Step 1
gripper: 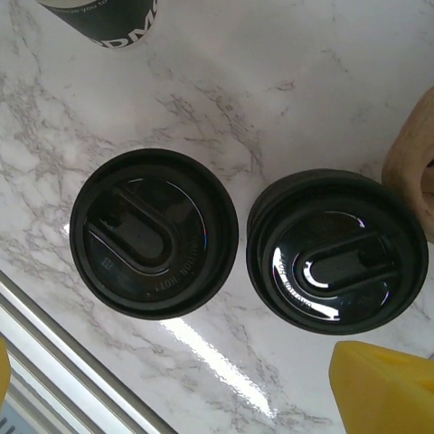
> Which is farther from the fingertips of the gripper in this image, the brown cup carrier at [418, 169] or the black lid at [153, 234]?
The brown cup carrier
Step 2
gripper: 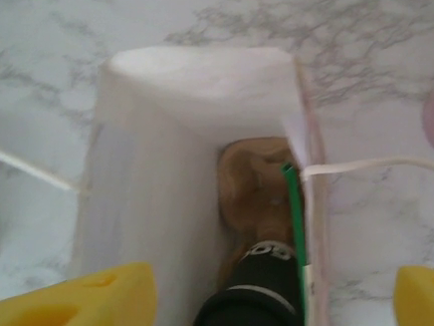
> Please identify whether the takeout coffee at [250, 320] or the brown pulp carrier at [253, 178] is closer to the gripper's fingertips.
The takeout coffee
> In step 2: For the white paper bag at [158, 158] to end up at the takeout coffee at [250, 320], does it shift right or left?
Right
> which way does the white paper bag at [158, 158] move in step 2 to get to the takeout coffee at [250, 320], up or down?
Down
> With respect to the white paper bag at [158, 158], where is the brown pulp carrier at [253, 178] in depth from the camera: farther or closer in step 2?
Farther
